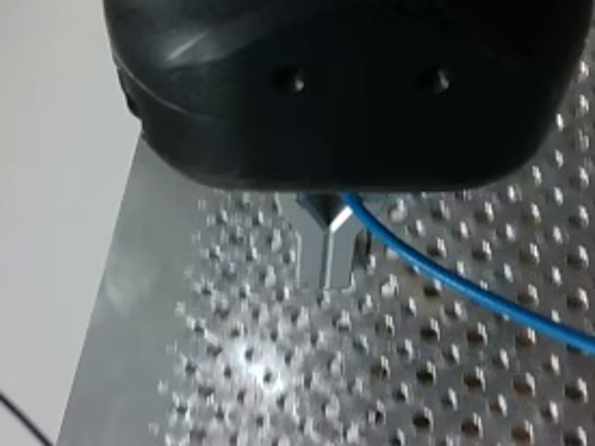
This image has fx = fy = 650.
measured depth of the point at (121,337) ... 33 cm.
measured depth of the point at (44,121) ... 132 cm.
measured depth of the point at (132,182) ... 37 cm.
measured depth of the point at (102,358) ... 33 cm.
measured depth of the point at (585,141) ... 32 cm.
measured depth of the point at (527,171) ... 32 cm.
